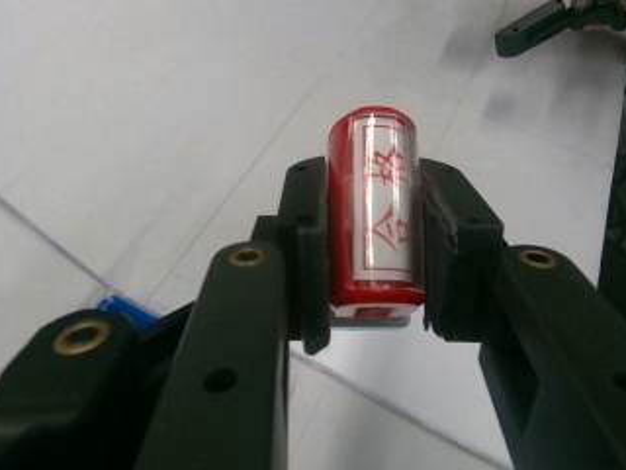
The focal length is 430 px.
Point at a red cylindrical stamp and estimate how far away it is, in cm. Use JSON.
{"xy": [376, 286], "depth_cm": 9.4}
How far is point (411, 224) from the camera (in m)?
0.100
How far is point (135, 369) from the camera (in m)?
0.063
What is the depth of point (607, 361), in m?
0.055
